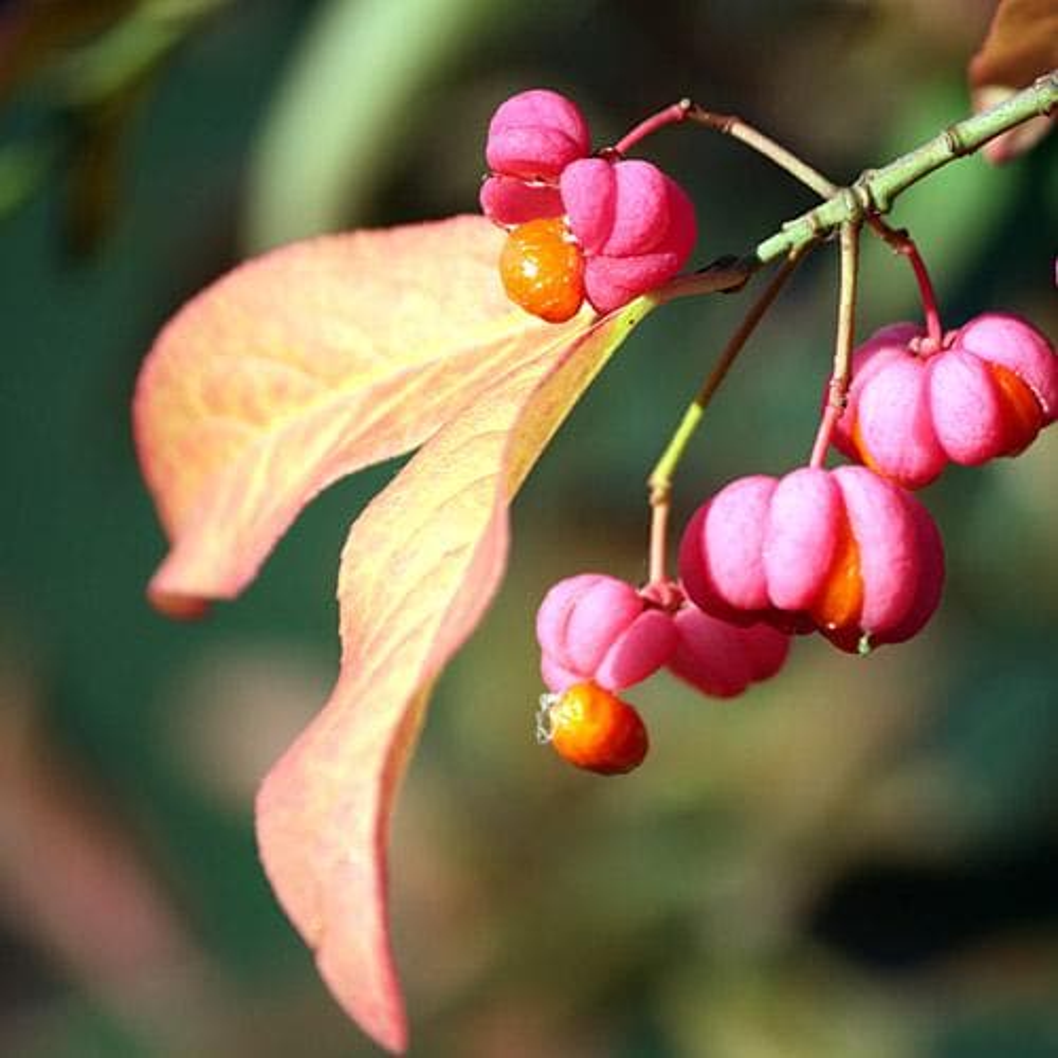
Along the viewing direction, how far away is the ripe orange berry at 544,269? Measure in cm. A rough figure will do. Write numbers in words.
eighteen centimetres
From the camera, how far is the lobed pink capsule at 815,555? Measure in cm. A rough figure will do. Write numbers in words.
eighteen centimetres
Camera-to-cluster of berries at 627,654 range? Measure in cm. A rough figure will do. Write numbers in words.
nineteen centimetres
